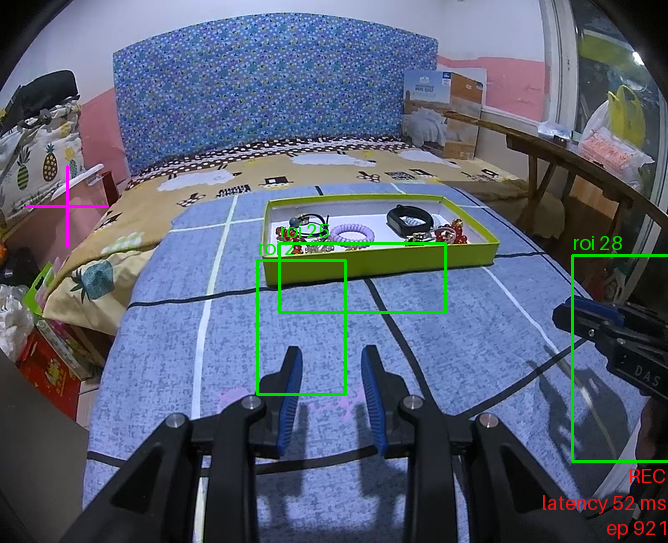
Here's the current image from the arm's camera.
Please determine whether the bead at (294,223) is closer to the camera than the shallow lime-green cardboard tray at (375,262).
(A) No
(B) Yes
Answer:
(A)
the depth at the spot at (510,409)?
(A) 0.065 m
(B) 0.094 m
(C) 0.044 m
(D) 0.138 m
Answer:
(D)
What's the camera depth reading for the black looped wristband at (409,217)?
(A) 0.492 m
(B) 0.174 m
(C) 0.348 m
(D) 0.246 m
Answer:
(C)
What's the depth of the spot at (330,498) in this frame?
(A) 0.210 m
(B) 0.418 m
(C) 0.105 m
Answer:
(C)
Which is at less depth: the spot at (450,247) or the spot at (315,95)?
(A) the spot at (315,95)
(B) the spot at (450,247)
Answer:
(B)
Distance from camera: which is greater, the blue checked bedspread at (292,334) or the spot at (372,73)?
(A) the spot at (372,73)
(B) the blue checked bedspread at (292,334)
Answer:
(A)
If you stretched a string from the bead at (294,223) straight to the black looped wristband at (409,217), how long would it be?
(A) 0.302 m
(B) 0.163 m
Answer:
(B)
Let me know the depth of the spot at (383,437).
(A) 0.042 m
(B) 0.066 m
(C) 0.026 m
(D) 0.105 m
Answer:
(B)
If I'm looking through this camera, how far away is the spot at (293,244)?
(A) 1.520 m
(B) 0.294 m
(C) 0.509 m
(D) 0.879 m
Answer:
(B)
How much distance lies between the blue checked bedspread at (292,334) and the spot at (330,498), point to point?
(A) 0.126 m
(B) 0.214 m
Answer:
(A)
